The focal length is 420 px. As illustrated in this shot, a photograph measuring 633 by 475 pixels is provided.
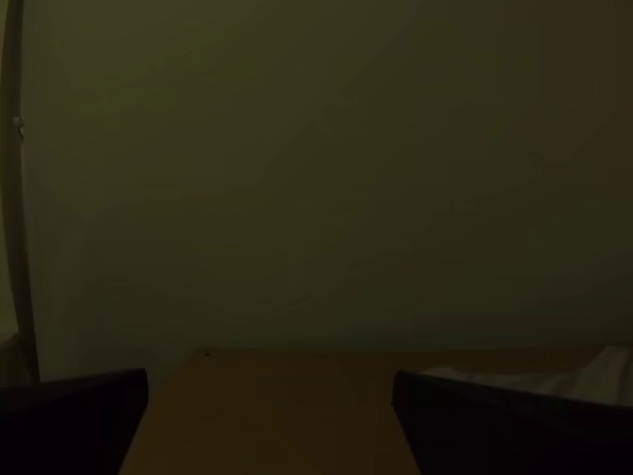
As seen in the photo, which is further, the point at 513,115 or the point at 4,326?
the point at 4,326

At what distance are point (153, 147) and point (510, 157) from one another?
51.0 centimetres

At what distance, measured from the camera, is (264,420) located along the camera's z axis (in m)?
0.357

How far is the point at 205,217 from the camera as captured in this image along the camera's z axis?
57.6 cm

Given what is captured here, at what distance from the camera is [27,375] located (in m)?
0.644

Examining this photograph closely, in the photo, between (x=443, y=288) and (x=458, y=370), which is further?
(x=443, y=288)

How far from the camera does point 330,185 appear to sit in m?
0.559

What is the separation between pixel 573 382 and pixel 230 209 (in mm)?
494

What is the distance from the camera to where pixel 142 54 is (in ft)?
1.830

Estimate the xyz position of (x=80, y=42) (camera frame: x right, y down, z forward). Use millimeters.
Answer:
(-382, -340, 563)

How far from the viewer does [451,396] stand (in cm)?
7.8

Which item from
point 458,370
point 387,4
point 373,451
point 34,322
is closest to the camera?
point 373,451

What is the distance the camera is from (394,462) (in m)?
0.287

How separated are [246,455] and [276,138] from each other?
0.404m

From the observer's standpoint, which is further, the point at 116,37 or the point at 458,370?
the point at 116,37

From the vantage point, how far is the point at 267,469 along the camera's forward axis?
0.929 feet

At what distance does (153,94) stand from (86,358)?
456 mm

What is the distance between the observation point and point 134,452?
11.56 inches

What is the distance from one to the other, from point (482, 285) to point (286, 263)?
28.1cm

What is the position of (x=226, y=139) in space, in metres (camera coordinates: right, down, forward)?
(-0.123, -0.139, 0.563)

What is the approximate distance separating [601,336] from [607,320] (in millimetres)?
29

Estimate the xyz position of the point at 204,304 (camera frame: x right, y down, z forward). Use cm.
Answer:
(-16.3, 9.7, 59.0)

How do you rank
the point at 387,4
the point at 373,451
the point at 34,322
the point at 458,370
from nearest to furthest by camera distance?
the point at 373,451, the point at 458,370, the point at 387,4, the point at 34,322
